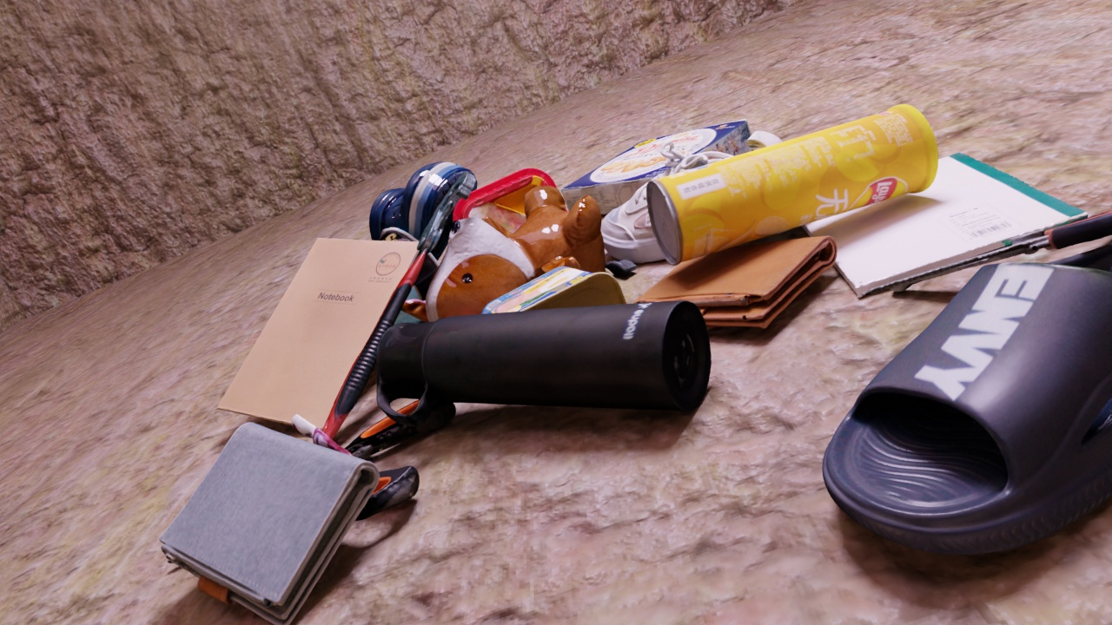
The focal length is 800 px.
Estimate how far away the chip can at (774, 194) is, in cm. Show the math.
Edge pixels: (652, 227), (935, 139)
Physical span across the line of sight ~ 23.1 cm
Span in pixels = sqrt((935 - 652)**2 + (227 - 139)**2) = 296 px
Distance = focal length * physical span / span in pixels = 800 * 23.1 / 296 = 62.4 cm
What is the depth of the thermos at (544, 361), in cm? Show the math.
Edge pixels: (376, 368), (711, 355)
Physical span across the line of sight ~ 22.8 cm
Span in pixels = sqrt((711 - 376)**2 + (368 - 355)**2) = 335 px
Distance = focal length * physical span / span in pixels = 800 * 22.8 / 335 = 54.4 cm
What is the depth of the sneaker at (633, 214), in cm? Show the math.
Edge pixels: (760, 131), (631, 261)
Physical span across the line of sight ~ 17.3 cm
Span in pixels = sqrt((760 - 631)**2 + (261 - 131)**2) = 183 px
Distance = focal length * physical span / span in pixels = 800 * 17.3 / 183 = 75.6 cm
